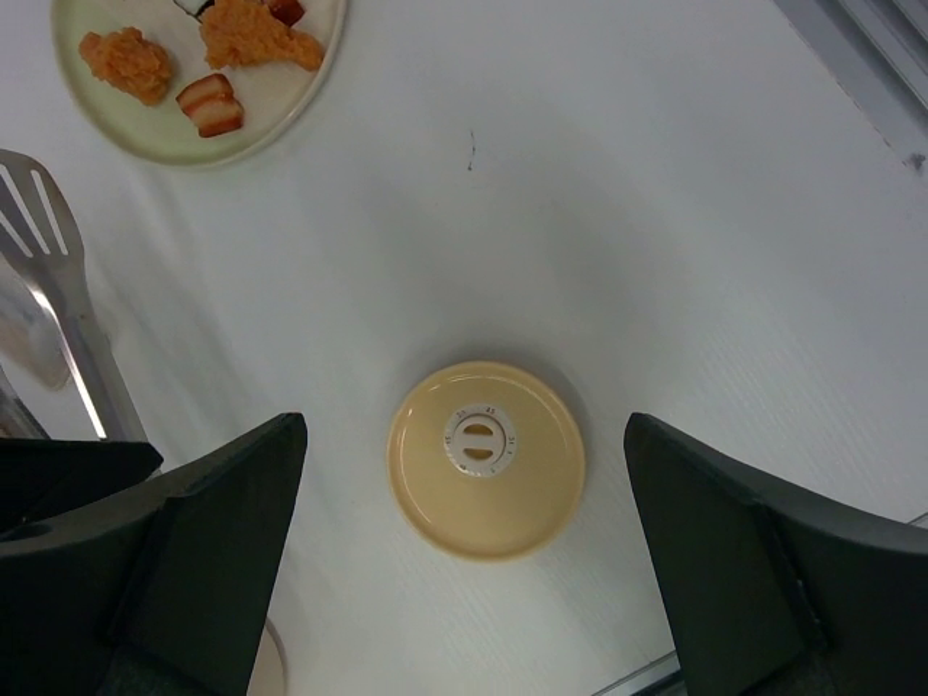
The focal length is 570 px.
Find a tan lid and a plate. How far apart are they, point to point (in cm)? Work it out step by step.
Tan lid: pixel (485, 448), depth ≈ 32.2 cm
Plate: pixel (276, 93), depth ≈ 34.6 cm
Offset across the image ≈ 24.8 cm
Depth offset = 34.6 - 32.2 = 2.4 cm
Straight-line distance = sqrt(offset across the image^2 + depth offset^2) = sqrt(24.8^2 + 2.4^2) = 24.9 cm
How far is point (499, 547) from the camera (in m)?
0.321
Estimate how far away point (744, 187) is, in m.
0.298
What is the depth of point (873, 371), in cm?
28.8
